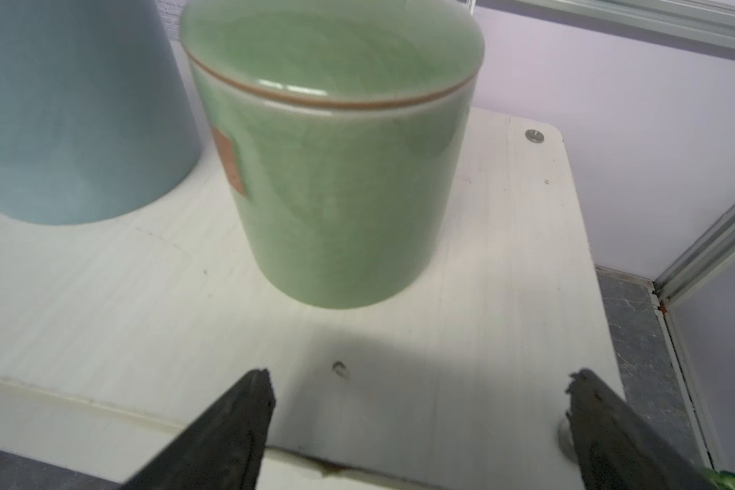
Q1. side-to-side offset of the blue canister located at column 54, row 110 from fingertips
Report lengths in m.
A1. left: 0.118 m

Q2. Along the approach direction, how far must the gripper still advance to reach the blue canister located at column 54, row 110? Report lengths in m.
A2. 0.048 m

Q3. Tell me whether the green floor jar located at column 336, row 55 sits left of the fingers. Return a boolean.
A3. true

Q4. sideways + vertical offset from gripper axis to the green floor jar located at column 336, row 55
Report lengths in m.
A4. left: 0.018 m, up: 0.080 m

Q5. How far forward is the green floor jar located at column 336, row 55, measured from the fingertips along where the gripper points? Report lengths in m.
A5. 0.017 m

